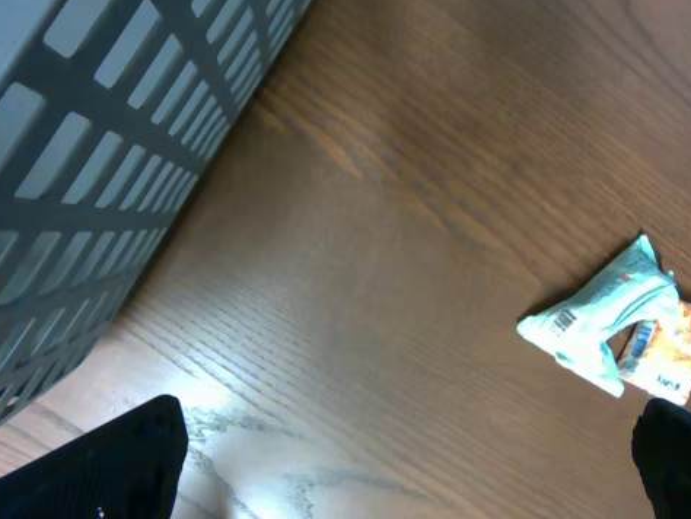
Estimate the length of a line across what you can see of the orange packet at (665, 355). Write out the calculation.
Real span ~ 7.5 cm
Opposite edges: (647, 392), (690, 305)
Span in pixels = sqrt((690 - 647)**2 + (392 - 305)**2) = 97 px
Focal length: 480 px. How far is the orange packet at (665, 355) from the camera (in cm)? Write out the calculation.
Depth = focal length * real span / span in pixels = 480 * 7.5 / 97 = 37.1 cm
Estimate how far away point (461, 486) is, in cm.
36.4
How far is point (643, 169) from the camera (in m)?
0.39
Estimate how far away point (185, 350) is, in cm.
33.0
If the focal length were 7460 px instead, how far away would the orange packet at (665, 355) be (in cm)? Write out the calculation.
Depth = focal length * real span / span in pixels = 7460 * 7.5 / 97 = 576.8 cm
